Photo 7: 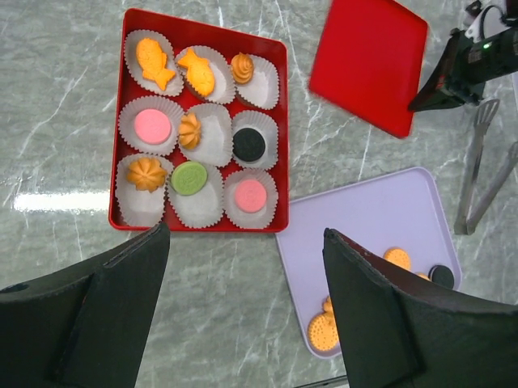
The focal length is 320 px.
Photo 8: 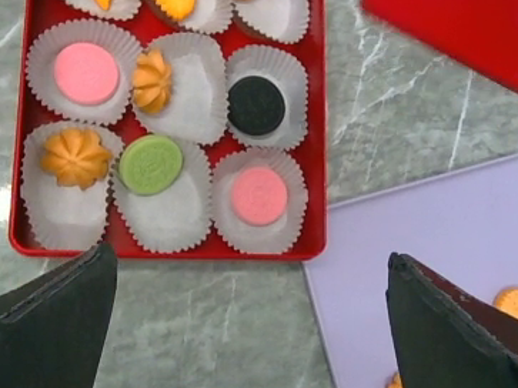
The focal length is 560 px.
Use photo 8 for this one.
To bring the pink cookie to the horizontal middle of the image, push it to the right.
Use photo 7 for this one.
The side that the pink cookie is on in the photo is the left.
